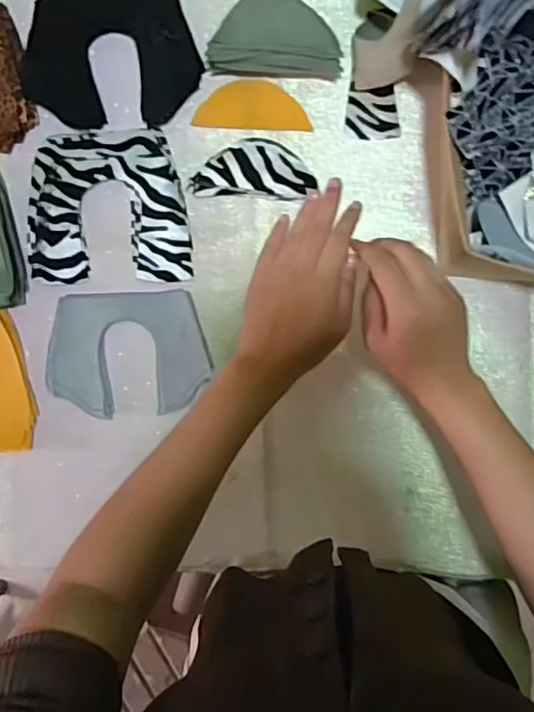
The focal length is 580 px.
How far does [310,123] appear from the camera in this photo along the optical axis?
0.55 metres

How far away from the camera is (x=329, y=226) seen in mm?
433

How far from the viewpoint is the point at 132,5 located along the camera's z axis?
1.728 ft

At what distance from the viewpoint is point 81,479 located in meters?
0.58

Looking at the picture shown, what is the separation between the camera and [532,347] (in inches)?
21.25

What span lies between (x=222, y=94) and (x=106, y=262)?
0.648 ft

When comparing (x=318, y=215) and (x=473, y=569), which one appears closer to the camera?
(x=318, y=215)

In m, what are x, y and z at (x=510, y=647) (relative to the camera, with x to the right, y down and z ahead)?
(0.226, 0.270, 0.527)

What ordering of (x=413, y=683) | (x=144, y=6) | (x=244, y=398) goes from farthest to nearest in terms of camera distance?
1. (x=144, y=6)
2. (x=244, y=398)
3. (x=413, y=683)

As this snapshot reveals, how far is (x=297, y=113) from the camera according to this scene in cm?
55.7

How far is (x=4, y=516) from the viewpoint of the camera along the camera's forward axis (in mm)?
589

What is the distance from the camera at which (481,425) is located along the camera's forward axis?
1.347 ft

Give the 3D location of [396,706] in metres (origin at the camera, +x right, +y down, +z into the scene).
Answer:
(0.059, 0.160, 0.262)

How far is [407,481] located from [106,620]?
0.30 metres

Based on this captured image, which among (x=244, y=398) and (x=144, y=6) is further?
(x=144, y=6)

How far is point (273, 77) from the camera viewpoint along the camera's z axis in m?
0.55

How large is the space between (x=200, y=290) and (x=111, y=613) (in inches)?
11.74

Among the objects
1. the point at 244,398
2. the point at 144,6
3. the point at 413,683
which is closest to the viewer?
the point at 413,683

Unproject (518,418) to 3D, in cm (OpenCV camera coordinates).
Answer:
(24.1, 5.9, 54.1)

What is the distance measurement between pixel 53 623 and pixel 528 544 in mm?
310

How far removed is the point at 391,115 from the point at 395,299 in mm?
239

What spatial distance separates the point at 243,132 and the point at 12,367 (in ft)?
1.06

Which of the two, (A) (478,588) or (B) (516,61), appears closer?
(B) (516,61)
